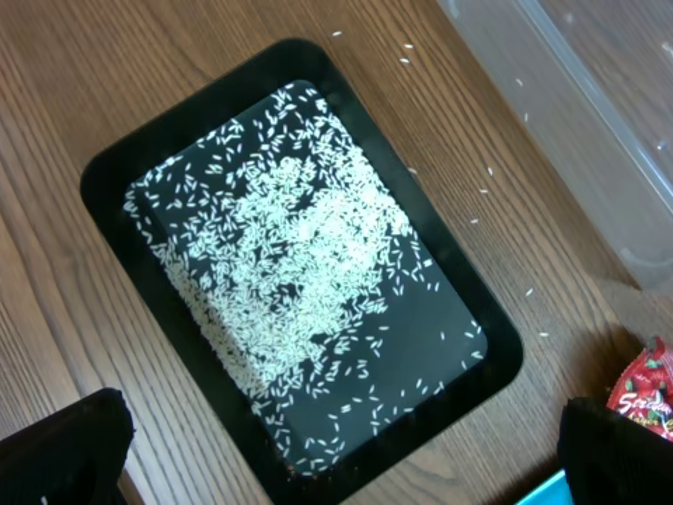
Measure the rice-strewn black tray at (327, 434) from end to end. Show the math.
Real span ~ 27.8 cm
Edge pixels: (185, 101), (416, 447)
Span in pixels = sqrt((416 - 185)**2 + (447 - 101)**2) = 416 px
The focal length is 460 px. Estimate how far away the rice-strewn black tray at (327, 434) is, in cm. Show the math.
Distance = focal length * real span / span in pixels = 460 * 27.8 / 416 = 30.7 cm
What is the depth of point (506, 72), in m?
0.315
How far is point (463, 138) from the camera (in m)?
0.342
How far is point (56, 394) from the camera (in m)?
0.318
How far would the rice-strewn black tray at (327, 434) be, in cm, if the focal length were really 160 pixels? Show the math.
Distance = focal length * real span / span in pixels = 160 * 27.8 / 416 = 10.7 cm
